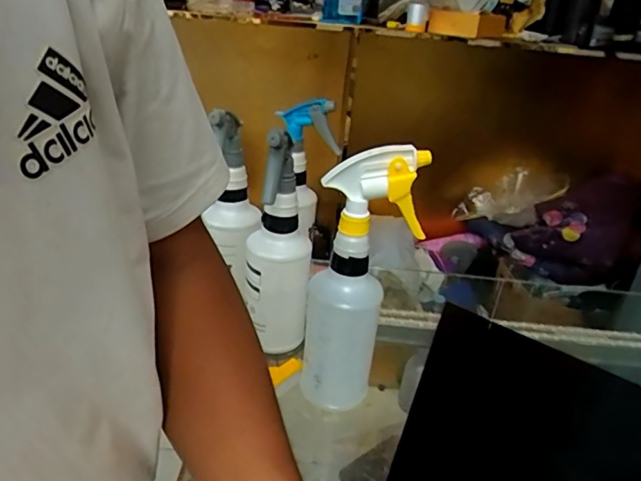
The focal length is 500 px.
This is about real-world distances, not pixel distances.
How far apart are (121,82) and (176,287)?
0.14 metres

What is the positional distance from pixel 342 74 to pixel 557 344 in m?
1.39

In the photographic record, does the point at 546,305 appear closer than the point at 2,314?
No

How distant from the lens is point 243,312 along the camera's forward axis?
0.36 metres

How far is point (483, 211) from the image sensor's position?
2058mm

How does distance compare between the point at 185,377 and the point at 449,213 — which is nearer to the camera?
the point at 185,377

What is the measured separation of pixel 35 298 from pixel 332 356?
0.38m

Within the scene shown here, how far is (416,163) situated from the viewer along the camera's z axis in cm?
49.2

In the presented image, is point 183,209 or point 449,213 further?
point 449,213

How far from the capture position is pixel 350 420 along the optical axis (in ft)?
6.29

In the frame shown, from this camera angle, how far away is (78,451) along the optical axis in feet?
0.80

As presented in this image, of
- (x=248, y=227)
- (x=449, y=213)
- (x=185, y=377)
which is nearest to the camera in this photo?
(x=185, y=377)

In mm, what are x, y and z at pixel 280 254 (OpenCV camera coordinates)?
(-50, 18, 623)

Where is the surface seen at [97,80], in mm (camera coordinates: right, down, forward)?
(-97, -70, 215)

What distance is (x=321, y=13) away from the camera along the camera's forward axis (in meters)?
1.47

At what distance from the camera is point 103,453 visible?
262 mm

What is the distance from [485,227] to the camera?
6.764ft

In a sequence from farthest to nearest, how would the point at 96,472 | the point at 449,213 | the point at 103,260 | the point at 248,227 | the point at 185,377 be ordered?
the point at 449,213, the point at 248,227, the point at 185,377, the point at 96,472, the point at 103,260

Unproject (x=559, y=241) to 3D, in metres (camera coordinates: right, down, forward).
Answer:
(0.837, 0.003, 1.733)

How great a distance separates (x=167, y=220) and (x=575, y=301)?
5.155 feet

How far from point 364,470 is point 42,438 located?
832mm

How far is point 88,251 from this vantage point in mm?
214

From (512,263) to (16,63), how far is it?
6.553 feet
